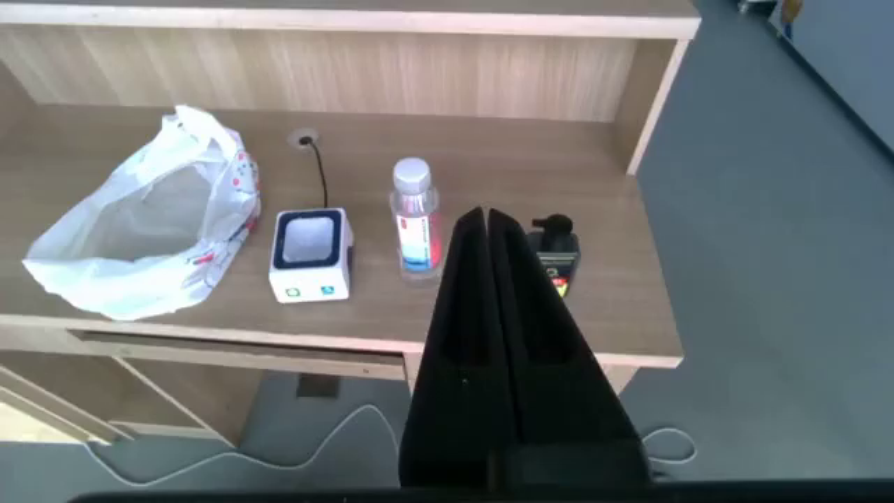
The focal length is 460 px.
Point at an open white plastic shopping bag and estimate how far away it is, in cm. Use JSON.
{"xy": [140, 231], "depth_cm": 68.1}
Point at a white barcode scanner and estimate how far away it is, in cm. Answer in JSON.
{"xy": [310, 256], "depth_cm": 58.9}
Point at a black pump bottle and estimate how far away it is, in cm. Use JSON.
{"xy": [560, 261], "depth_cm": 55.6}
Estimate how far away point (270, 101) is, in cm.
84.0
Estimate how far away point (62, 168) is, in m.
0.78
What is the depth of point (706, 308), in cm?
151.6
